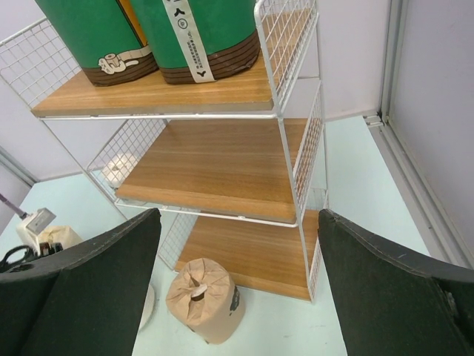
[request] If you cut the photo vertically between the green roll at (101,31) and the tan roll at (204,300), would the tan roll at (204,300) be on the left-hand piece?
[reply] No.
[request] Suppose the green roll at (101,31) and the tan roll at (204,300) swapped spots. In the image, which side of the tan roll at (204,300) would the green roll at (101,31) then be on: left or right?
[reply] Right.
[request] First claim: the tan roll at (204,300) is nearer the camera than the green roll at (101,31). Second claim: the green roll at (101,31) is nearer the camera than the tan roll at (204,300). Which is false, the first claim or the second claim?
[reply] The first claim.
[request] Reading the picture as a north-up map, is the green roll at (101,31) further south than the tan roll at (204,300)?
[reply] No.
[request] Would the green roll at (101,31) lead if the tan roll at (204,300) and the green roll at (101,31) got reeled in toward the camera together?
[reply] Yes.
